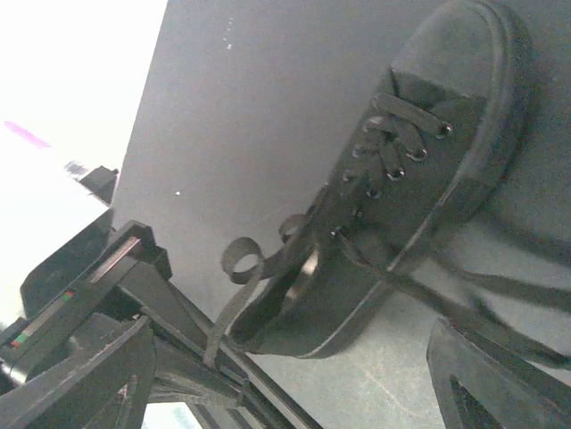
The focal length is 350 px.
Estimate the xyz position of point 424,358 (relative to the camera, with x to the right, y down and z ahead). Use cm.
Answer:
(8.7, 8.7, 21.2)

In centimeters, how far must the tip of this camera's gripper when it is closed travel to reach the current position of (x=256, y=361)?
24.2

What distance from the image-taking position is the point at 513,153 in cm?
19.5

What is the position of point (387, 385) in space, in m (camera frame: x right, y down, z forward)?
(0.069, 0.110, 0.225)

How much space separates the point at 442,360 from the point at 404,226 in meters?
0.119

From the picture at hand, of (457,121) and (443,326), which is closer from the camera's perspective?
(443,326)

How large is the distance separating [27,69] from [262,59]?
1.414ft

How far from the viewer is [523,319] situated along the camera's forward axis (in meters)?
0.179

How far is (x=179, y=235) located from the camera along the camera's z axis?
0.451 meters

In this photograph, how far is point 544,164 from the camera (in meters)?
0.183

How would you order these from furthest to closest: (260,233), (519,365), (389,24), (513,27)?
1. (260,233)
2. (389,24)
3. (513,27)
4. (519,365)

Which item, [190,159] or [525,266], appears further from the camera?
[190,159]

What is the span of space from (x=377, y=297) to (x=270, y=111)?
221mm

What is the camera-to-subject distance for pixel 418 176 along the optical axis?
192mm

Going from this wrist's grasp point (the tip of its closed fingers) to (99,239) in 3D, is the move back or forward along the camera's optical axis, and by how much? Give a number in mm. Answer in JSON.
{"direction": "forward", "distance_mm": 53}

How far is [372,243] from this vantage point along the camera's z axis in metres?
0.205

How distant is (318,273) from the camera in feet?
0.686

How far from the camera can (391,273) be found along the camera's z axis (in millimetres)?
201

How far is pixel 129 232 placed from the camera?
20.0cm

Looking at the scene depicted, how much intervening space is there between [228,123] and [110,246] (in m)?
0.257

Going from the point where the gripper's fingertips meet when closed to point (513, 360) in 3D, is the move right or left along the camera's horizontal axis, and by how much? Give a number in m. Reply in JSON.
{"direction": "right", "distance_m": 0.042}

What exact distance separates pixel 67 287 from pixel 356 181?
0.159 meters

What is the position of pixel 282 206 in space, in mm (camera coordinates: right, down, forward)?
(0, -9, 323)

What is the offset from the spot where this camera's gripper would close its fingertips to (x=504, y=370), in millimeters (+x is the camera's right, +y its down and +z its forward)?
(38, -5, -32)

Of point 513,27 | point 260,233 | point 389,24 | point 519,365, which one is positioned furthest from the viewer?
point 260,233

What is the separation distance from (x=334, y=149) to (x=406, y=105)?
3.86 inches

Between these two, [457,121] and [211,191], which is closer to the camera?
[457,121]
